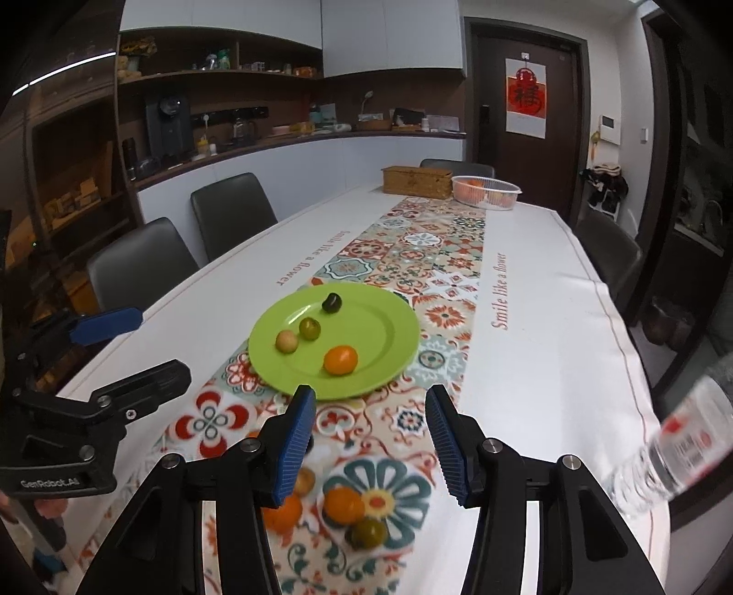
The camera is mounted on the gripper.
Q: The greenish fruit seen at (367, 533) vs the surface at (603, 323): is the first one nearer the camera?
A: yes
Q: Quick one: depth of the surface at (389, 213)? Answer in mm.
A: 810 mm
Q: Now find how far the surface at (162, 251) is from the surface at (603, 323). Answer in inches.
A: 46.9 in
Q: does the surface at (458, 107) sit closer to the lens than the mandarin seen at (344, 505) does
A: no
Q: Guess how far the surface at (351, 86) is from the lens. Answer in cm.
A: 174.6 cm
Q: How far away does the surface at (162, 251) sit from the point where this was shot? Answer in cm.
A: 74.4 cm
